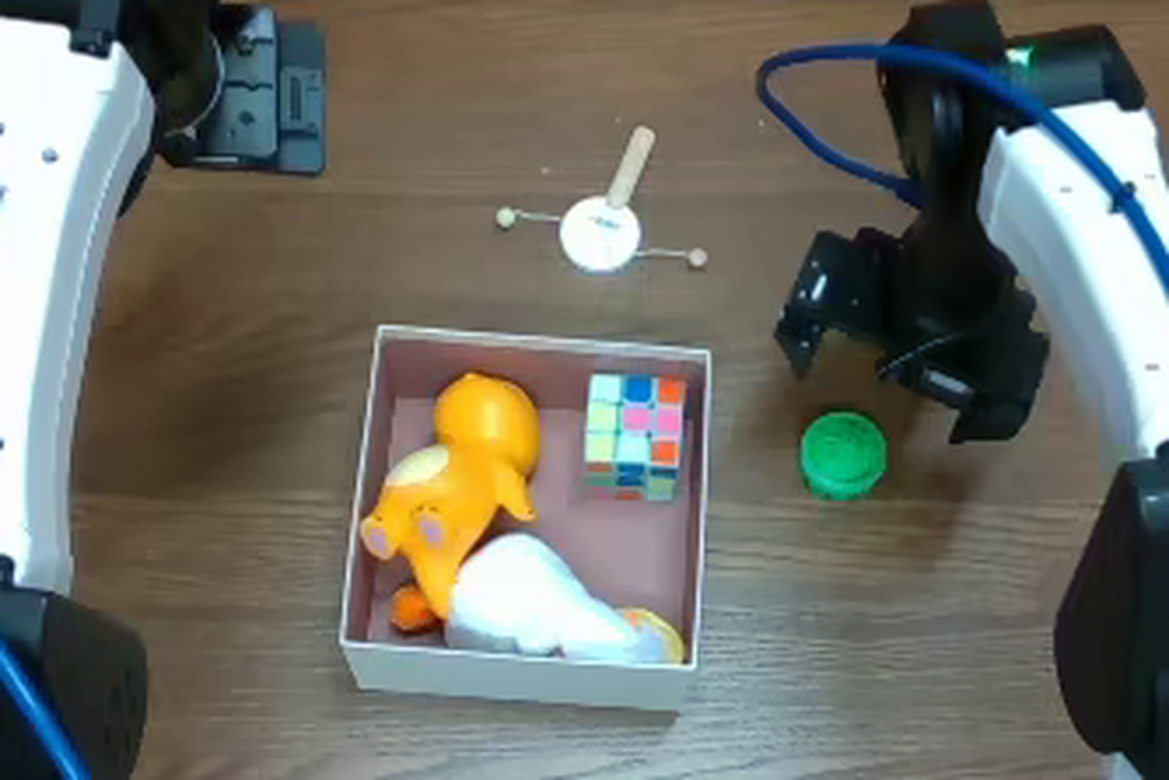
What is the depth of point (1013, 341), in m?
0.83
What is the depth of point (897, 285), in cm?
80.0
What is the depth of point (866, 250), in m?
0.84
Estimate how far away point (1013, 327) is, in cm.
83.6
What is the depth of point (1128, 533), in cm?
54.7
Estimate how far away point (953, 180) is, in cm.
69.6
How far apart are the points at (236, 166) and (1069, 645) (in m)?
0.41
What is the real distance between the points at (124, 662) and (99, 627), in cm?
3.4
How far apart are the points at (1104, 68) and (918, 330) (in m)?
0.17
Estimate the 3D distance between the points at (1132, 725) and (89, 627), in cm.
36.3
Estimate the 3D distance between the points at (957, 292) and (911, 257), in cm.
2.9
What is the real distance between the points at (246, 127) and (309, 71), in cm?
4.5
